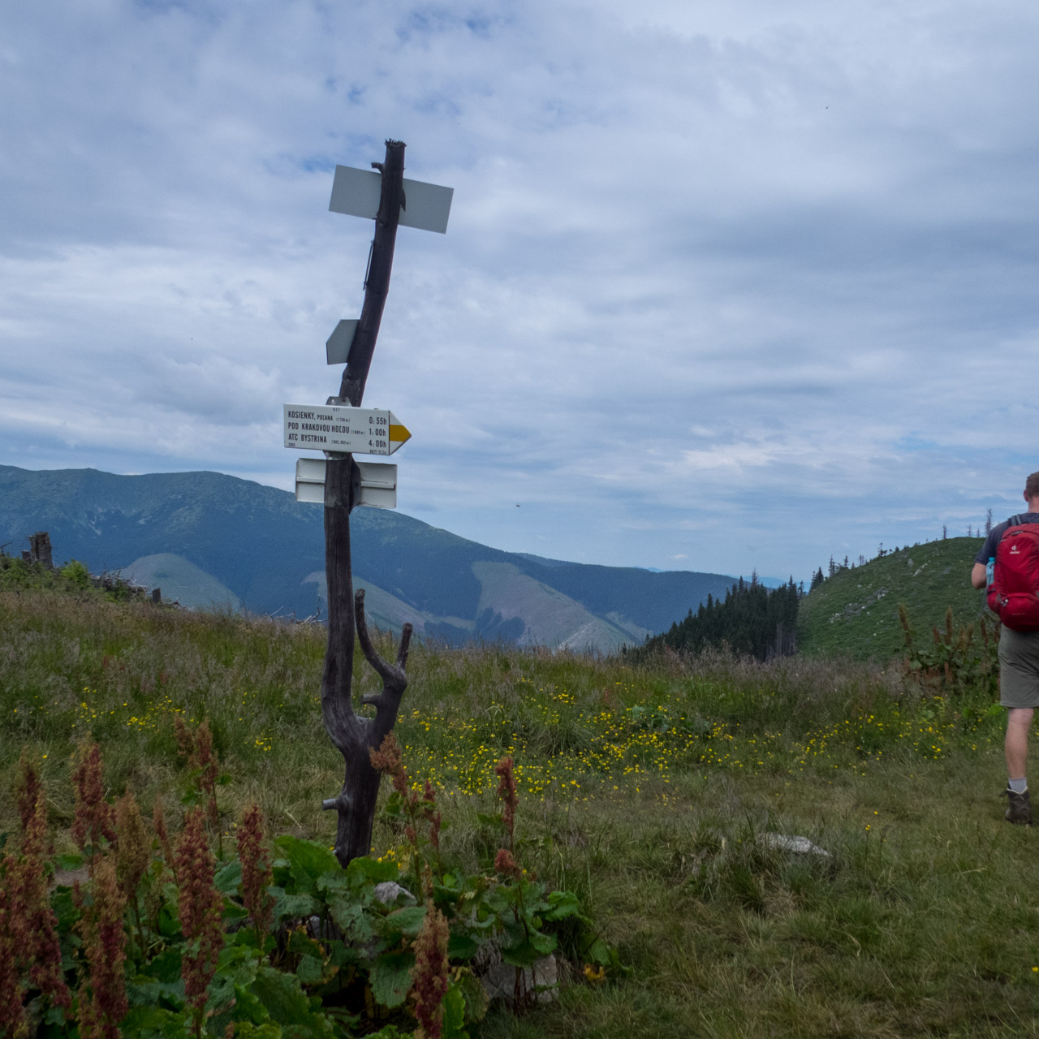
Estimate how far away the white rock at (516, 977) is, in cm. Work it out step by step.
Endpoints: (478, 972), (558, 972)
Actual size ≈ 32.0 cm
Size in the image = 558 - 478 = 80 px
Focal length ≈ 810 px
Depth = focal length · actual size / size in the image = 810 · 32.0 / 80 = 324.0 cm
